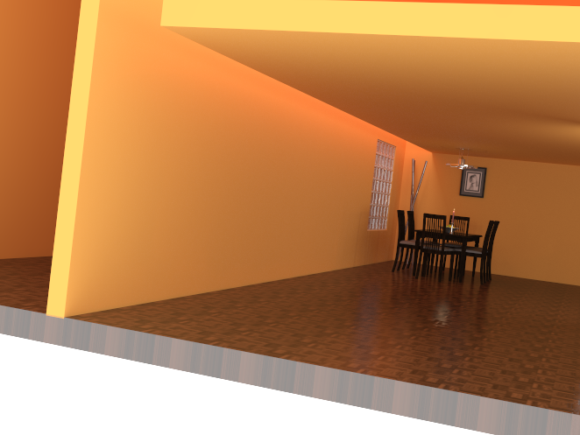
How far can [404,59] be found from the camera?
14.7ft

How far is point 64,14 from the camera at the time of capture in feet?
24.0

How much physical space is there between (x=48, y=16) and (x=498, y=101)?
13.5ft

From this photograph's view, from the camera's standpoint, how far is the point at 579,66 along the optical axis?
4.11 meters

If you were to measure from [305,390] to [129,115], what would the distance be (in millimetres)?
2089

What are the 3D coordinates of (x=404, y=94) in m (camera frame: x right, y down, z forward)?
(0.88, -0.95, 5.90)

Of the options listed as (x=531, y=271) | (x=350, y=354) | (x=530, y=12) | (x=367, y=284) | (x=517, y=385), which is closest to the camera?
(x=530, y=12)

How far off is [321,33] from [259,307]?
237cm

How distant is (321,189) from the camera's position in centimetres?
853

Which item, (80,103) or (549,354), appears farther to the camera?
(549,354)

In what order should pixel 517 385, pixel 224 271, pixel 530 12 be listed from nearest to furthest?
pixel 530 12
pixel 517 385
pixel 224 271

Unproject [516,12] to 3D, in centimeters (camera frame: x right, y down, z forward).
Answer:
(108, -98, 365)

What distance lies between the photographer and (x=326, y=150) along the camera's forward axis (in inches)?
335

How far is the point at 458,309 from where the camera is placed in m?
6.88

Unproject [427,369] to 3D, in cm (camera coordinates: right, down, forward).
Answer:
(74, 82, 418)

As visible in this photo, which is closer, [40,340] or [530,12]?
[530,12]

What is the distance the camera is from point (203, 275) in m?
6.14

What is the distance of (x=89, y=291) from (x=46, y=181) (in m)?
2.92

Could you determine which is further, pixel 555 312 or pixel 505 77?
pixel 555 312

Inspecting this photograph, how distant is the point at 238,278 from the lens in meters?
6.76

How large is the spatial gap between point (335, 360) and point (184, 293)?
2005 mm

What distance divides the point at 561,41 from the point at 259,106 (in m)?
3.52

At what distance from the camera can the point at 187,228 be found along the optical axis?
5.80m
